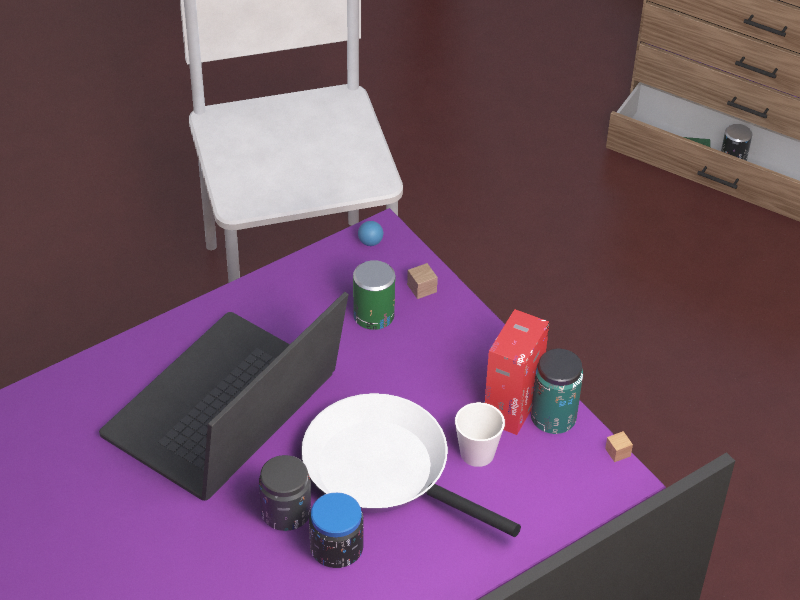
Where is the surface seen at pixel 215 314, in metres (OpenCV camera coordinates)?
(-0.332, 0.026, 3.070)

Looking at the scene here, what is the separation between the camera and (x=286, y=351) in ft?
8.909

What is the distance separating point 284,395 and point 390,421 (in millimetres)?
198

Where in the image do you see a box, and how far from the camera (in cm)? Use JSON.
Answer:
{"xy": [515, 367], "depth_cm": 277.3}

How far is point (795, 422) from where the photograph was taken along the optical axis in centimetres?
406.2

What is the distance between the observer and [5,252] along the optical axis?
4407mm

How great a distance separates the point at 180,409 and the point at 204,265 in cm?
151.7

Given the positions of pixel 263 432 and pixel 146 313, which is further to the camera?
pixel 146 313

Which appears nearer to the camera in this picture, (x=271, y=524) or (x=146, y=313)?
(x=271, y=524)

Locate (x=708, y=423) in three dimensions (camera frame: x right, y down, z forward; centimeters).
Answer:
(73.4, 29.4, 405.6)

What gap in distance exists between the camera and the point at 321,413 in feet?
9.376

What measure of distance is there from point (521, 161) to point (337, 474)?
202.5cm

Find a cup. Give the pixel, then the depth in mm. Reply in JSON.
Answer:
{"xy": [479, 432], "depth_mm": 2866}

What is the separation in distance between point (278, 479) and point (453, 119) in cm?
228.1

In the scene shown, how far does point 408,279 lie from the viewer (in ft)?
10.211

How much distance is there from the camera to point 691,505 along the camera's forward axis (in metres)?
2.637

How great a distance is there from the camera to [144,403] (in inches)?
114.52

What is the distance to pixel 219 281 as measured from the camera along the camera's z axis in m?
4.349

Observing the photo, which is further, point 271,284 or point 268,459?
point 271,284
